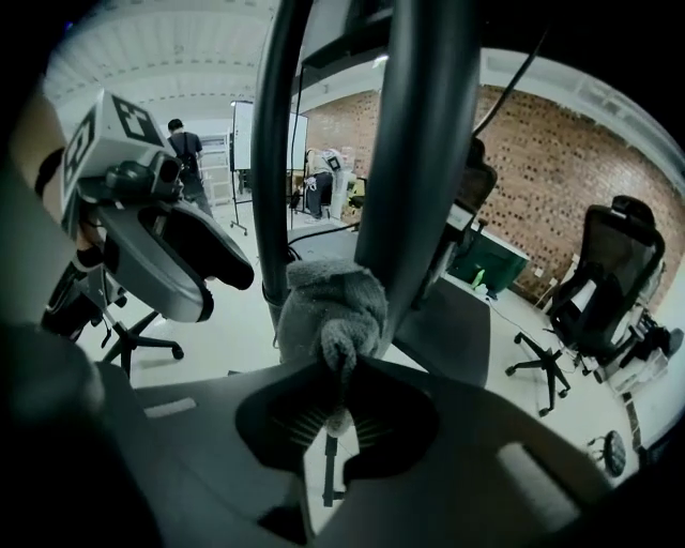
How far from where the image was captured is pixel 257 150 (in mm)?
159

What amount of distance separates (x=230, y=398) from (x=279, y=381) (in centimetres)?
2.3

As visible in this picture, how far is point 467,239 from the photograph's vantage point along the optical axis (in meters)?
0.943

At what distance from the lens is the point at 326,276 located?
10.9 centimetres

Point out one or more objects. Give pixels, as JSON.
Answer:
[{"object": "grey cloth", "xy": [326, 305]}]

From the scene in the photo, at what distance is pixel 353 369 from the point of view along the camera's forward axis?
0.089m

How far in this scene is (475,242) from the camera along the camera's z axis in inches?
42.61

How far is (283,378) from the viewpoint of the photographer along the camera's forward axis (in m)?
0.064

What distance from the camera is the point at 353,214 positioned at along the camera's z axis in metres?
2.882

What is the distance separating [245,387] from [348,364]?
0.181 ft

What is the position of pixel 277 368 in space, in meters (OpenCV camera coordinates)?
(-0.034, 0.048, 0.073)

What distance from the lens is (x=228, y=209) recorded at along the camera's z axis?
3129mm

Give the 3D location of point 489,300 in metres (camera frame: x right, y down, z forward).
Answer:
(1.497, 0.262, 1.316)

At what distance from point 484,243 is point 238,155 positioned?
306.9 centimetres
